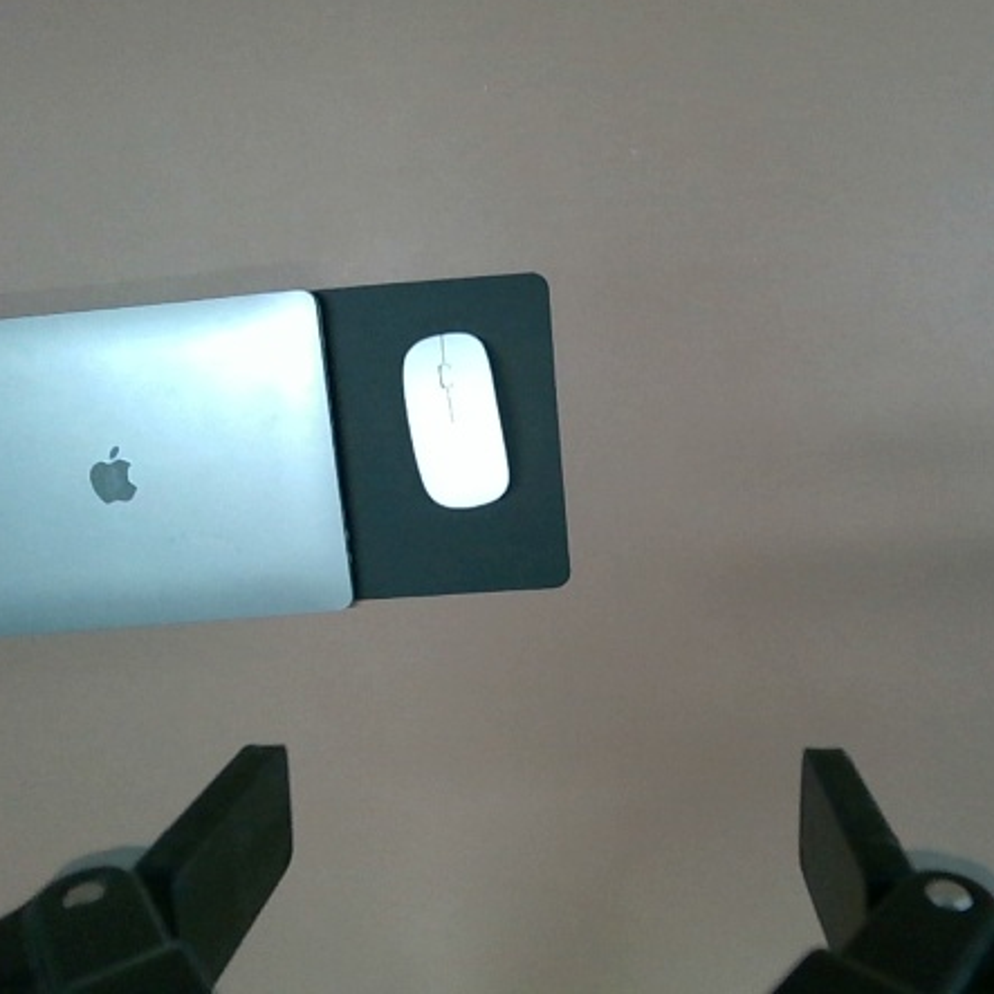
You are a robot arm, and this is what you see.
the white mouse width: 5.8 cm
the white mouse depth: 56.0 cm
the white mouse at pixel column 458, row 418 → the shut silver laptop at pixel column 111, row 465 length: 23.5 cm
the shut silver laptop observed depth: 57.2 cm
